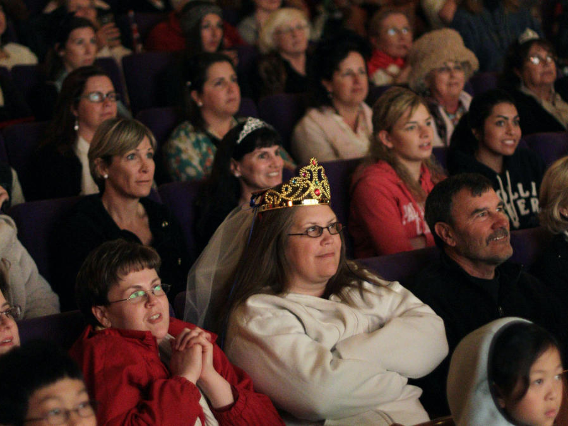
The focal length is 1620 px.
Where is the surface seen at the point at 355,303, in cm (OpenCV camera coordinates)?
(21, 26, 474)

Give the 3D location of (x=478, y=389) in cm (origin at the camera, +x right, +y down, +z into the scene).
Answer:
(37, 34, 312)

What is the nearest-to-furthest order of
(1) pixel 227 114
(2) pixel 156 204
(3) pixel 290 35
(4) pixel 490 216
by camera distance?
(4) pixel 490 216
(2) pixel 156 204
(1) pixel 227 114
(3) pixel 290 35

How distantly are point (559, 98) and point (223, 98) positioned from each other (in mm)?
2274

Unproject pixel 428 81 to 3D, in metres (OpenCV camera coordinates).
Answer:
(0.79, -0.72, 8.82)

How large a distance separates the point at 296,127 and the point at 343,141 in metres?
0.25

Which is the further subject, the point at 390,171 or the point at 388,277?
the point at 390,171

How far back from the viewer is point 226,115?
26.0 ft

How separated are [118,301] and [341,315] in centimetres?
79

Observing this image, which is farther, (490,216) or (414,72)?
(414,72)

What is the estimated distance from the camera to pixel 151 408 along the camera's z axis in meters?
3.66

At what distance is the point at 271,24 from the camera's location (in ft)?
31.2

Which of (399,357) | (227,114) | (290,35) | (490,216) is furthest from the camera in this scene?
(290,35)

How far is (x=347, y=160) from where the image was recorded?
6.78 meters

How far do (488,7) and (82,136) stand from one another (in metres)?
4.46

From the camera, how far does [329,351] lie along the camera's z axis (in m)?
4.27

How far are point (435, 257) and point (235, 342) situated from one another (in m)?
1.11

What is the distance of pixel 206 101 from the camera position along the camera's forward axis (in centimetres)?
790

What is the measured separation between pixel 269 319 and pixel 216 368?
11.7 inches

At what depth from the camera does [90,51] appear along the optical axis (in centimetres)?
829

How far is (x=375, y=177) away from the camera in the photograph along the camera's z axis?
21.1ft

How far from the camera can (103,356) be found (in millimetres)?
3823

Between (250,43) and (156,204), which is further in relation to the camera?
(250,43)
